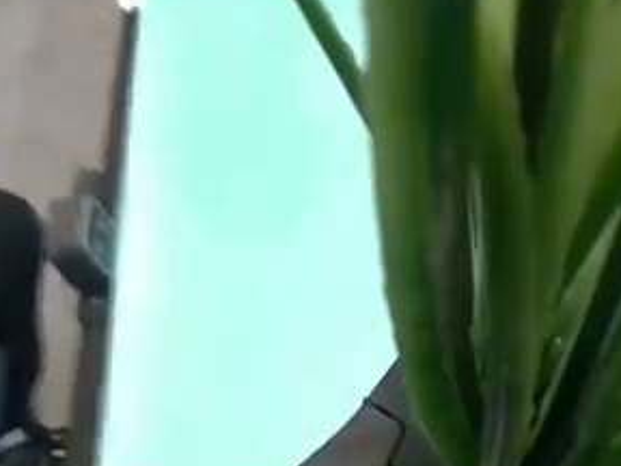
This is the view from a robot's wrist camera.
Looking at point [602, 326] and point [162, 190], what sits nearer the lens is point [602, 326].
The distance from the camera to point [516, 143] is 66 mm.
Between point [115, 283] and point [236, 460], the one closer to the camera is point [236, 460].
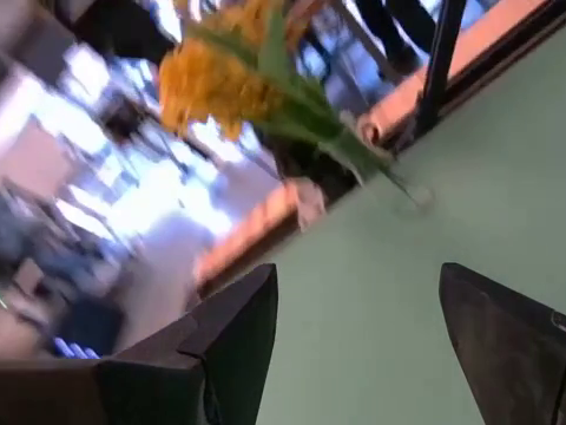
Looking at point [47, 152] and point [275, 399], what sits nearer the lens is point [275, 399].
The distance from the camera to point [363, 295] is 422 mm.
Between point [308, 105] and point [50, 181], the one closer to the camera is point [308, 105].
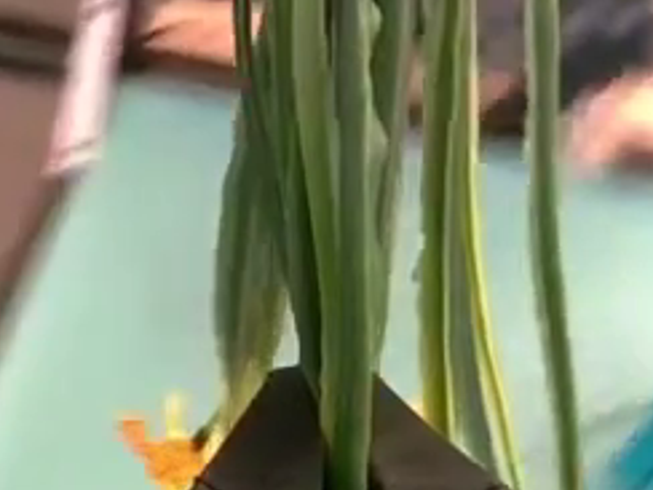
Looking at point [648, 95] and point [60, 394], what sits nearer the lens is point [60, 394].
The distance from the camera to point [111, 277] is 602 mm.
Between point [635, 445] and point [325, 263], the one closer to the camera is point [325, 263].
